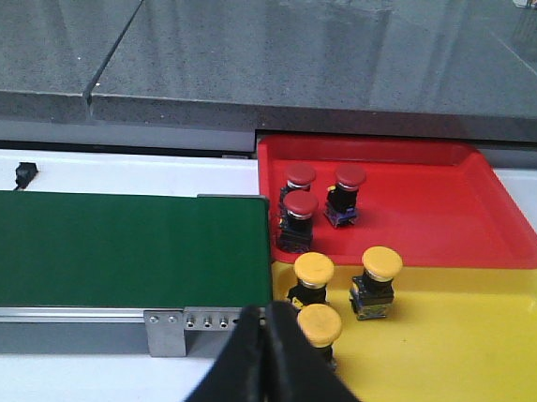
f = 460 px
To put the yellow tray seen at (462, 369) dead centre, is aiming the camera a bit more to the right the correct fix?
A: no
B: yes
B

If you read the image row by row starting at the top edge, which of the yellow button seen at (320, 322) or the red button seen at (299, 201) comes up first?
A: the yellow button
B: the red button
B

